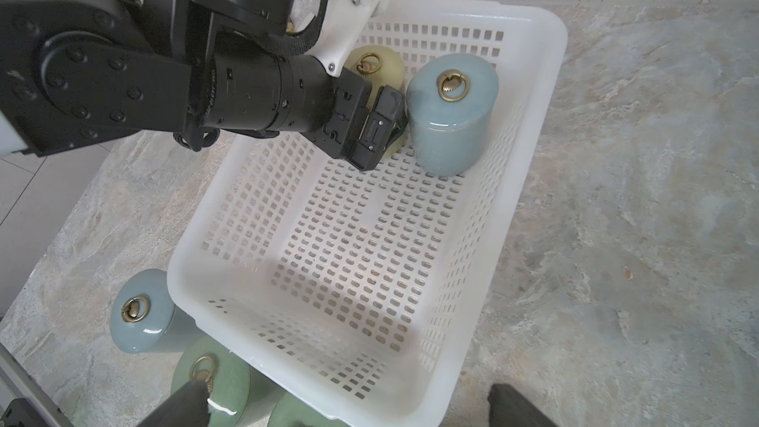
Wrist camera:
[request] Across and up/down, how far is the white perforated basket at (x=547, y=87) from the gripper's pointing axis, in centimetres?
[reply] right: 15.6 centimeters, up: 7.6 centimeters
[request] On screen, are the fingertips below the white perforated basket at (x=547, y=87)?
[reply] yes
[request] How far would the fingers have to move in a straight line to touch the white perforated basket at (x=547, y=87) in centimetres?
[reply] 25.8 centimeters
